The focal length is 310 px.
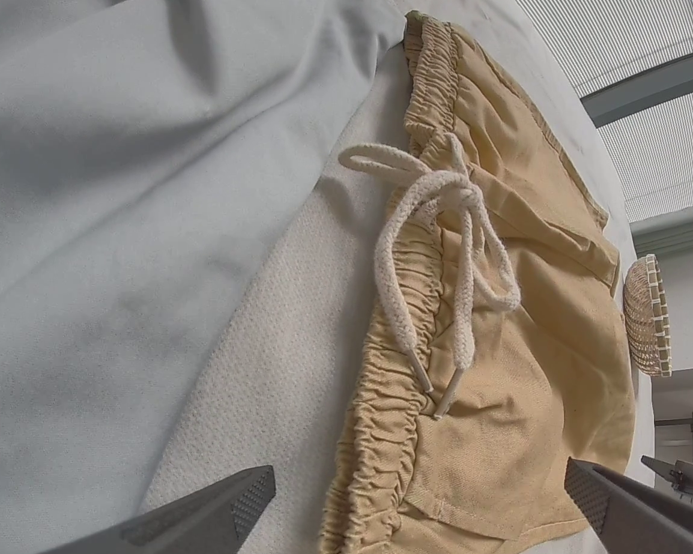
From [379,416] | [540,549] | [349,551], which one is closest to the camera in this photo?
[349,551]

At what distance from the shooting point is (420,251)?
0.121m

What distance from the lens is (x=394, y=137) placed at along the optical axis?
16.1 cm

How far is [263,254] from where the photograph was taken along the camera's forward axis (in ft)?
0.318

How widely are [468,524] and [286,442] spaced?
0.083m

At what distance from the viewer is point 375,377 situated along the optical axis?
0.100 meters

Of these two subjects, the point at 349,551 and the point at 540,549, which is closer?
the point at 349,551

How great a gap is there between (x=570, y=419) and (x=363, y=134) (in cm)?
27.2

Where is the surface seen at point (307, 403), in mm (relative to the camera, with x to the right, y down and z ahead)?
(-14, 43, 102)

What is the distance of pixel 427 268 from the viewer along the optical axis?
0.120m

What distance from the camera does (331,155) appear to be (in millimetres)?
135

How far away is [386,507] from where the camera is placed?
0.275ft

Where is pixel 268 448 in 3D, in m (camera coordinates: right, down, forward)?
(-0.027, 0.054, 0.091)

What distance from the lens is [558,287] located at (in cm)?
16.9

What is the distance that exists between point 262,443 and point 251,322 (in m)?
0.038

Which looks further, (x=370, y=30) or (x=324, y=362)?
(x=370, y=30)

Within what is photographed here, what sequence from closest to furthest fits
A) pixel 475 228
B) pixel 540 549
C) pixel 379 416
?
1. pixel 379 416
2. pixel 475 228
3. pixel 540 549

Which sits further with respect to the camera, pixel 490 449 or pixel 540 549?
pixel 540 549

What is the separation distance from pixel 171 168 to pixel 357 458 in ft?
0.324

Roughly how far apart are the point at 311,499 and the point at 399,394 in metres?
0.049

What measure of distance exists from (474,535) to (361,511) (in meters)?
0.065

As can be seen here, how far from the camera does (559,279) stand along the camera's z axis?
0.561 feet

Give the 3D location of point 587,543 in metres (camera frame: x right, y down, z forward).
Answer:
(0.254, 0.295, 0.199)
